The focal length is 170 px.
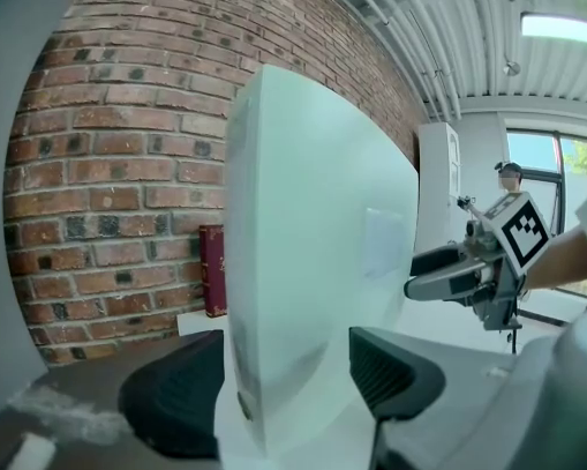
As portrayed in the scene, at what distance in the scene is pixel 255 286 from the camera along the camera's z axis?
2.20 inches

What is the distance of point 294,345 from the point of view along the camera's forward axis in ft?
0.225

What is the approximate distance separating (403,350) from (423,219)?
1.649m

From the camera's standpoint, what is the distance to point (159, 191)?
310 millimetres

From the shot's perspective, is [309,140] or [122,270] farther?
[122,270]

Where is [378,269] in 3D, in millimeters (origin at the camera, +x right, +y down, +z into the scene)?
(56, 22, 107)

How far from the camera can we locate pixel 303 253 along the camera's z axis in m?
0.066

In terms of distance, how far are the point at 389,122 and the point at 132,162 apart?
1.320m

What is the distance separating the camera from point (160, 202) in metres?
0.314

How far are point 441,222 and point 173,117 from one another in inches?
68.13

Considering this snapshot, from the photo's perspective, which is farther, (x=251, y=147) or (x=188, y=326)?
(x=188, y=326)

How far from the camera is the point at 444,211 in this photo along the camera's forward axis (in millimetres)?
1179

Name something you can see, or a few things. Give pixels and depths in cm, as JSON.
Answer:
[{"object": "box", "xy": [316, 267], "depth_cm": 7.1}]

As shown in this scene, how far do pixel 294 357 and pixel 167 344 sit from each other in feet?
0.178

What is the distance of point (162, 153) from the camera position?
0.982 feet

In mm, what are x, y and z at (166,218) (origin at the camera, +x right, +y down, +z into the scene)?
(-275, -37, 326)

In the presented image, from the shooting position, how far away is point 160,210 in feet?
1.039

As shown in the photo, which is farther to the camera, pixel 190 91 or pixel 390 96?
pixel 390 96
